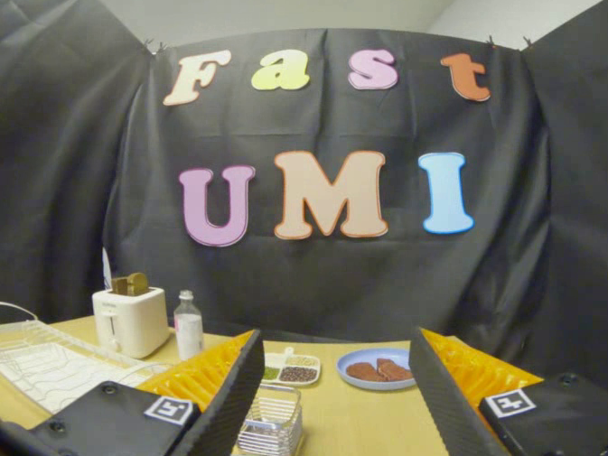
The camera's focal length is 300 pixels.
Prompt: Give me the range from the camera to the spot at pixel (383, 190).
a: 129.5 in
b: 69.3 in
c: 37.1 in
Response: c

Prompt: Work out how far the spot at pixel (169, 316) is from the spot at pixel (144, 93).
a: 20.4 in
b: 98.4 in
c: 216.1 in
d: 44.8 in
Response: d

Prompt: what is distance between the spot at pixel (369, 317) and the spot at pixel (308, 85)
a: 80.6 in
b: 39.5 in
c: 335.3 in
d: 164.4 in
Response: b

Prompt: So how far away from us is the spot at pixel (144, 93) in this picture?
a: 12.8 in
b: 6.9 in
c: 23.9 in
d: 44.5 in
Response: d

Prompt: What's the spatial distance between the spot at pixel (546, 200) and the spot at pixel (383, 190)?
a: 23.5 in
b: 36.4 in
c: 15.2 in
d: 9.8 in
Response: a

